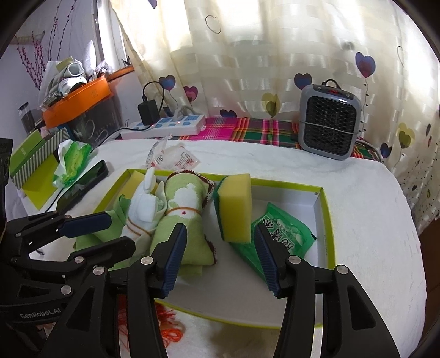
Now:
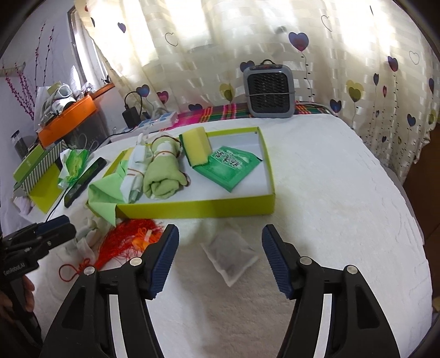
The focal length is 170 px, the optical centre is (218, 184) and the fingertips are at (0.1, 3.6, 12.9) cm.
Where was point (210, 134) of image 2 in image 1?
[256, 182]
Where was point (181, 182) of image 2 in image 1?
[206, 264]
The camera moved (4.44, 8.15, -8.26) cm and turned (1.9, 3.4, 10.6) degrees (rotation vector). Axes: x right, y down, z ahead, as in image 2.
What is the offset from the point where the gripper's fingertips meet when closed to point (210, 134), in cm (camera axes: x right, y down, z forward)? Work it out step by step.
Same point in image 1: (256, 182)
Lens distortion: small
Corrected for the turn = (256, 182) rotated by (-1.9, -3.4, -10.6) degrees = (245, 182)
Shift in y = 182 - 134 = 48 px
Pixels from centre = 182 - 184 = -2 px
Depth = (focal length × move down - pixels from centre × move ahead) / shift = (170 × 8.15 - (-2) × (-8.26)) / 48 = (1385.5 - 16.52) / 48 = 1368.98 / 48 = 28.5 cm
Right of the camera ≈ -1.4 cm
Down from the camera ≈ -8.6 cm
From the fingertips = (right, down, depth) - fingertips = (-1.4, -8.6, 28.5) - (0.1, 3.6, 12.9) = (-1.5, -12.2, 15.6) cm
Is that point where the fingertips would close? no
